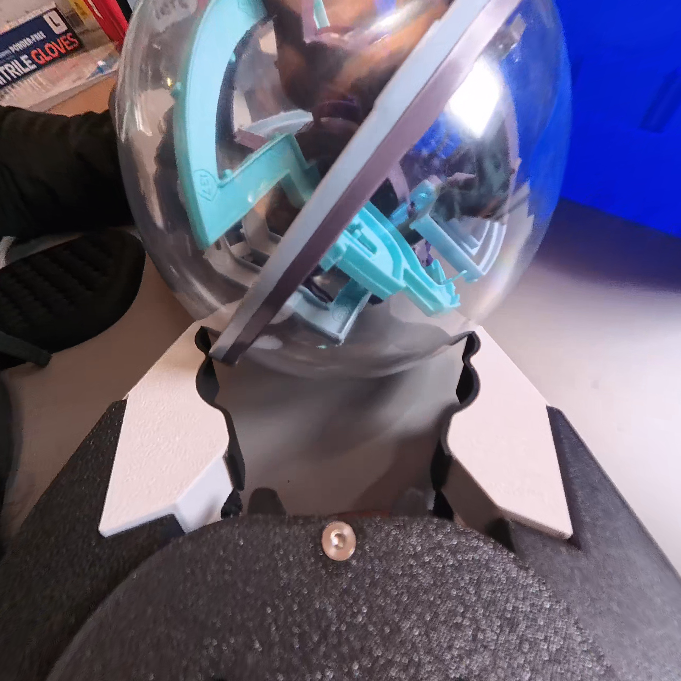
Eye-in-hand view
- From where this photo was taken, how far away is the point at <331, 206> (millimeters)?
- I'd estimate 57 mm.
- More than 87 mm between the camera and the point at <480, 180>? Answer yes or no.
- No.
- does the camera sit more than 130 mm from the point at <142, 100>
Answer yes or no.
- No.
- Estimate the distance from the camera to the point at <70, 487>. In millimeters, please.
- Somewhere near 61 mm.
